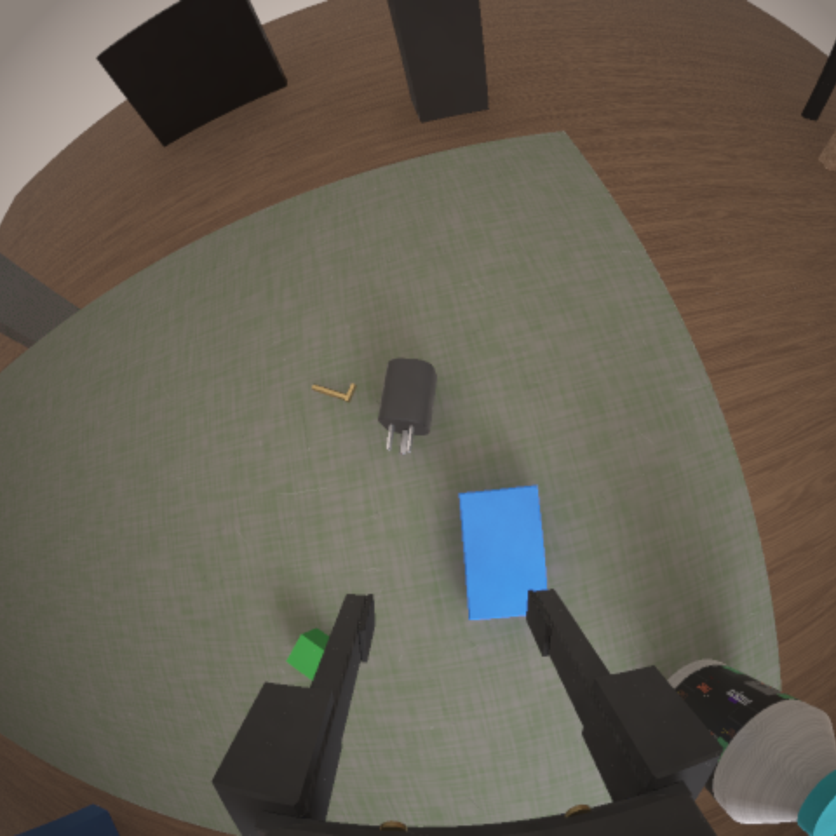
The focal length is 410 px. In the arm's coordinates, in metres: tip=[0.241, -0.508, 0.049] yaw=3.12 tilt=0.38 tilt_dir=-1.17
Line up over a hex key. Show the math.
Hex key: pixel (337, 394)
Spot straight below the gripper: (465, 586)
Error right in the image ≈ -0.087 m
Error up in the image ≈ 0.131 m
Image right, in the arm's axes = (cos(yaw), sin(yaw)) = (cos(3.12), sin(3.12)) = (-1.000, 0.022)
Image up, in the arm's axes = (-sin(yaw), cos(yaw)) = (-0.022, -1.000)
Move = error right × image right + error up × image up = -0.087 × (-1.000, 0.022) + 0.131 × (-0.022, -1.000) = (0.084, -0.133) m
Goal = tip + move = (0.241, -0.508) + (0.084, -0.133) = (0.325, -0.641) m
Length of the move = √(0.084² + (-0.133)²) = 0.157 m
Lined up to begin with (within 0.02 m)? 0.157 ≥ 0.02, so no
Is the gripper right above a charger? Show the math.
Charger: pixel (408, 401)
Spot straight below the gripper: (465, 586)
Error right in the image ≈ -0.027 m
Error up in the image ≈ 0.111 m
Image right, in the arm's axes = (cos(yaw), sin(yaw)) = (cos(3.12), sin(3.12)) = (-1.000, 0.022)
Image up, in the arm's axes = (-sin(yaw), cos(yaw)) = (-0.022, -1.000)
Move = error right × image right + error up × image up = -0.027 × (-1.000, 0.022) + 0.111 × (-0.022, -1.000) = (0.025, -0.112) m
Goal = tip + move = (0.241, -0.508) + (0.025, -0.112) = (0.266, -0.620) m
Length of the move = √(0.025² + (-0.112)²) = 0.115 m
Lined up (within 0.02 m)? 0.115 ≥ 0.02, so no
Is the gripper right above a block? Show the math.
Block: pixel (502, 551)
Spot straight below the gripper: (465, 586)
Error right in the image ≈ 0.024 m
Error up in the image ≈ 0.023 m
Image right, in the arm's axes = (cos(yaw), sin(yaw)) = (cos(3.12), sin(3.12)) = (-1.000, 0.022)
Image up, in the arm's axes = (-sin(yaw), cos(yaw)) = (-0.022, -1.000)
Move = error right × image right + error up × image up = 0.024 × (-1.000, 0.022) + 0.023 × (-0.022, -1.000) = (-0.025, -0.022) m
Goal = tip + move = (0.241, -0.508) + (-0.025, -0.022) = (0.216, -0.530) m
Length of the move = √((-0.025)² + (-0.022)²) = 0.033 m
Lined up (within 0.02 m)? 0.033 ≥ 0.02, so no
